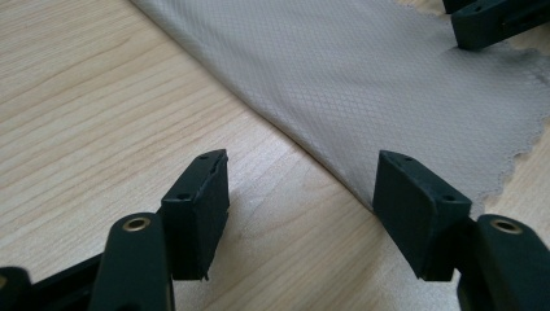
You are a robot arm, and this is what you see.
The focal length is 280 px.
the surface at (191, 231) or the surface at (241, 148) nearer to camera
The surface at (191, 231)

distance camera the surface at (30, 195)
~108 millimetres

Range to the surface at (310, 195)?
~109 millimetres

Kindly provide the distance between the surface at (241, 148) and the surface at (191, 231).
~58 millimetres

Which has the larger distance to the camera, the surface at (354, 293) or the surface at (357, 38)?
The surface at (357, 38)

Please compute the straight-line distance between the surface at (357, 38) and the surface at (310, 195).
~99 millimetres

Please tell me the depth of the surface at (193, 60) as seen from the camera.
~148 millimetres

